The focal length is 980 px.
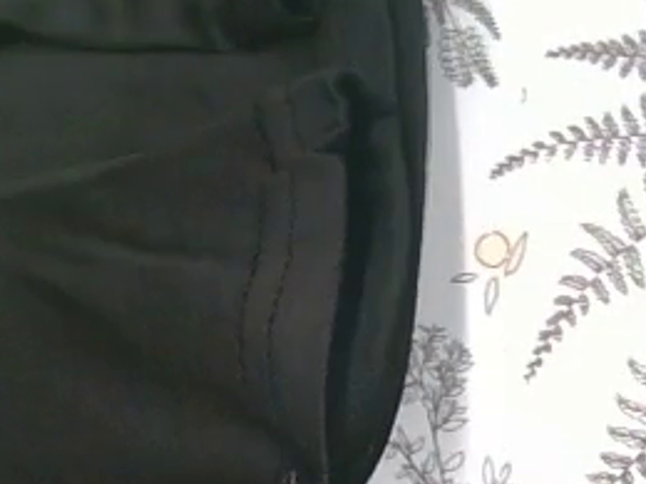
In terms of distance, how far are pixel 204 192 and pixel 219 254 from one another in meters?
0.014

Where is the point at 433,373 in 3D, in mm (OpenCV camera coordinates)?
(23, 28, 205)

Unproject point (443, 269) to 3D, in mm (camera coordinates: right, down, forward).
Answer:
(26, 6, 209)

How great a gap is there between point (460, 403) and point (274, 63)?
8.4cm

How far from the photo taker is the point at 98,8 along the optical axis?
22.2 cm

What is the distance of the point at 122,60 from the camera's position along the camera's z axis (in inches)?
8.75

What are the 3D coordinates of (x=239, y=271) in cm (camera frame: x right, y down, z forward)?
(-1.8, 0.7, 20.9)

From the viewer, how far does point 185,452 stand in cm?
19.9

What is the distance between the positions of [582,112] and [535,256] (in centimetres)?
3.2

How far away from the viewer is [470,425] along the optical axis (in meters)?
0.203

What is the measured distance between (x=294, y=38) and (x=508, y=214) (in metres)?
0.060

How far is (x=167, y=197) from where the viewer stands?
0.215 meters

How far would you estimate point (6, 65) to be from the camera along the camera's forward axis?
224mm

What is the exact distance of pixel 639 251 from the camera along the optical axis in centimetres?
20.6

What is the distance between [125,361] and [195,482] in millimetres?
31

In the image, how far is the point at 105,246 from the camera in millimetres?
215

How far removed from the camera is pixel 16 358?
213 mm

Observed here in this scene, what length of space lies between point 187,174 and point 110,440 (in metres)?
0.060
